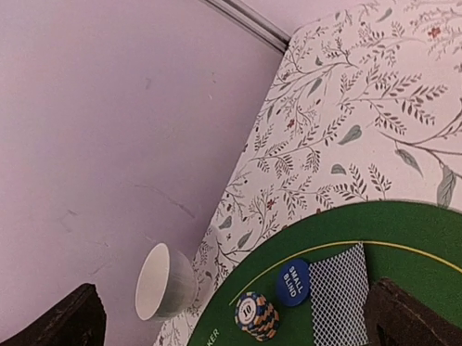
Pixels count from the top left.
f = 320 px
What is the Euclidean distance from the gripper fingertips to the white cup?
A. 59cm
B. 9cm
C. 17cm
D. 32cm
D.
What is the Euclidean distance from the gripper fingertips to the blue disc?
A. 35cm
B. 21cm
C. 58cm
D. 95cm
B.
